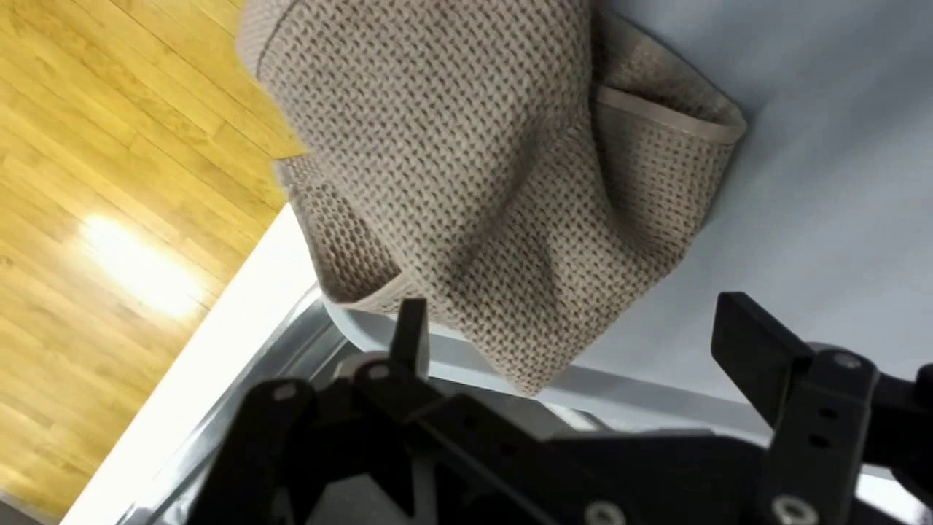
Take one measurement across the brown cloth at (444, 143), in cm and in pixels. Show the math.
Actual size: about 21.1 cm
Endpoints: (238, 45), (682, 257)
Size in pixels = sqrt((682 - 238)^2 + (257 - 45)^2) = 492 px
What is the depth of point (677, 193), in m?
0.234
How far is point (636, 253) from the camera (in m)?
0.229
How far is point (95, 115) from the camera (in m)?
1.201
